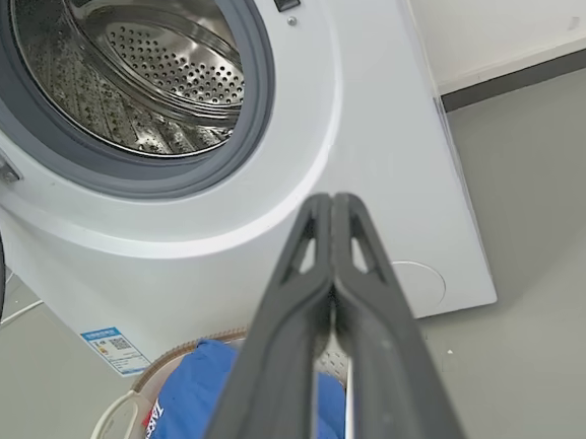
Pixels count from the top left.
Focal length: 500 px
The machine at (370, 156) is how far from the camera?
around 0.523 m

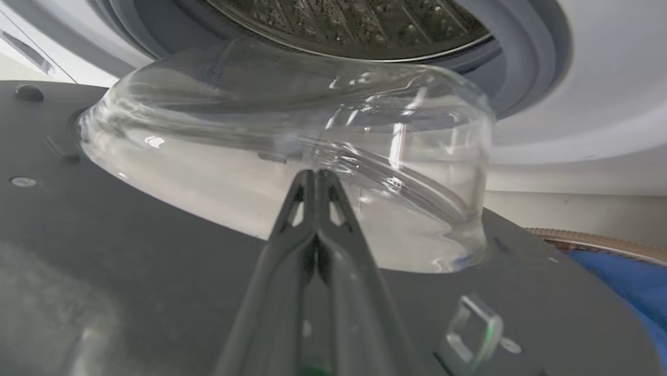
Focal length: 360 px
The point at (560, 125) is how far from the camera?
around 0.274 m

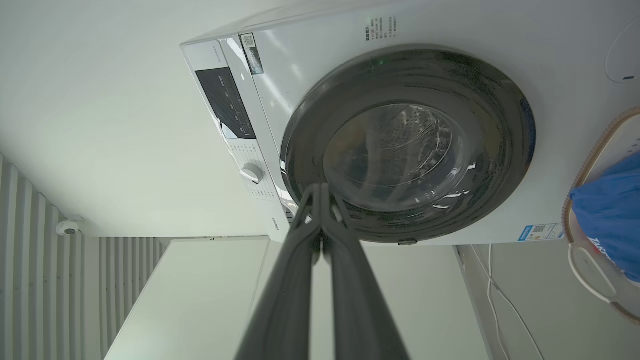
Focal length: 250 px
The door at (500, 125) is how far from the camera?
around 0.413 m

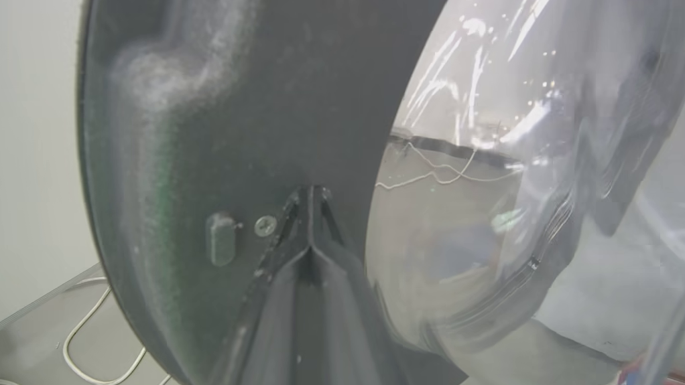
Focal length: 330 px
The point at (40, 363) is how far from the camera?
around 0.596 m

